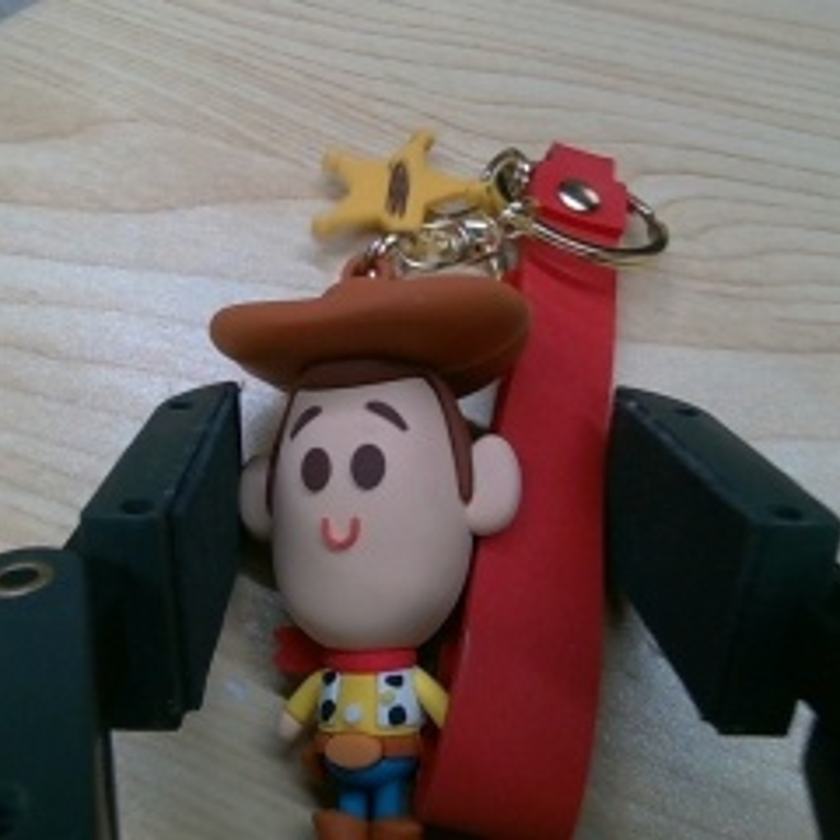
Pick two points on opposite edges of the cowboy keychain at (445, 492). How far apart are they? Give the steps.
Real size ≈ 4.2 cm
Edges: (251, 464), (601, 516)
Size in pixels = √((601 - 251)² + (516 - 464)²) = 354 px
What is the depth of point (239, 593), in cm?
10.1
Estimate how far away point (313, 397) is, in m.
0.09
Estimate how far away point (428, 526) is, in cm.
8.0
